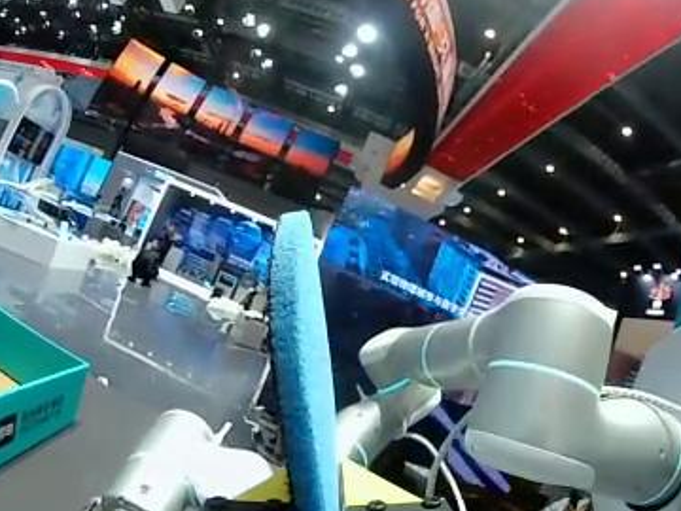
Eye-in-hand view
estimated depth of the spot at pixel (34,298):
3.26 m.
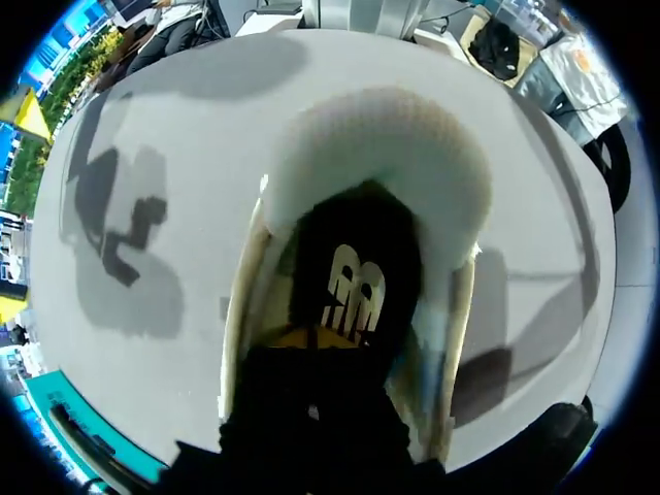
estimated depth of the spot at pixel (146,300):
0.14 m.
